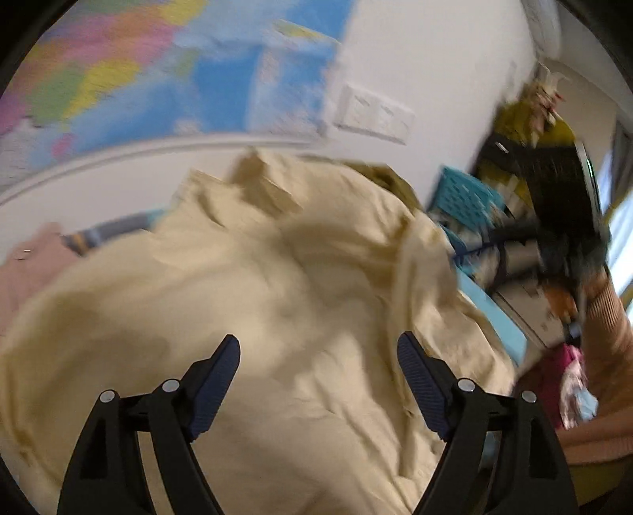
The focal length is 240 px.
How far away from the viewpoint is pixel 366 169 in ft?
1.227

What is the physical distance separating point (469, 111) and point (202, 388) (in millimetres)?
1005

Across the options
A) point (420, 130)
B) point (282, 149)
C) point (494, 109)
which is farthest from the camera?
point (494, 109)

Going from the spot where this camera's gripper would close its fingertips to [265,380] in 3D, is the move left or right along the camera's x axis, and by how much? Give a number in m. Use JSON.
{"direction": "left", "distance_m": 0.036}

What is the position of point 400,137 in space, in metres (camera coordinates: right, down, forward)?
(0.207, -0.328, 0.520)

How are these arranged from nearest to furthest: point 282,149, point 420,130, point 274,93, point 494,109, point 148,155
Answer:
point 148,155
point 274,93
point 282,149
point 420,130
point 494,109

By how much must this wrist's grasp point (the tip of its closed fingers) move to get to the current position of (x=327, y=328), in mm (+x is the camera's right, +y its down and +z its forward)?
(9, 17, 73)

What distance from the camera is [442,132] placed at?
1.986ft

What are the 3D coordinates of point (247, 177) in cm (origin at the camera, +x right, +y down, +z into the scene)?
(-10.5, -13.5, 33.1)

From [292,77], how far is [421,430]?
46.3 cm

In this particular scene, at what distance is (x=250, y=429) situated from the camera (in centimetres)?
12.2

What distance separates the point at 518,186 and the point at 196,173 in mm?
1168

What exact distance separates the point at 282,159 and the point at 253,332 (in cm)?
23.7

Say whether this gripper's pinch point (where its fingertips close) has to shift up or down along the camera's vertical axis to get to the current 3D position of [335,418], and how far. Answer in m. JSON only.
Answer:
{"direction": "down", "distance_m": 0.072}

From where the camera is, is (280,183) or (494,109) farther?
(494,109)

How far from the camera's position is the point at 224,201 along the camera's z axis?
29.5 centimetres

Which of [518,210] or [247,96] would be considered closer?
[247,96]

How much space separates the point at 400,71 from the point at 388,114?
115mm

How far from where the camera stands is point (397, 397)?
0.591ft

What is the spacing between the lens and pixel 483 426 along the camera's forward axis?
0.141 feet

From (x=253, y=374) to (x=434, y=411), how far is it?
12.6cm

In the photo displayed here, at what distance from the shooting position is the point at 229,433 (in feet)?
0.380

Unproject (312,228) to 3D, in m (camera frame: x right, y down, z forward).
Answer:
(-0.007, -0.052, 0.318)

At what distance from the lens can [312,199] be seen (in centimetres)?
32.0

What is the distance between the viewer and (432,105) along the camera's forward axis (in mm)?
503

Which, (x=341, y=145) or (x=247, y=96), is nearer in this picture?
(x=247, y=96)

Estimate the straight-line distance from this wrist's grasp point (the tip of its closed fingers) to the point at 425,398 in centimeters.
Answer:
7.2
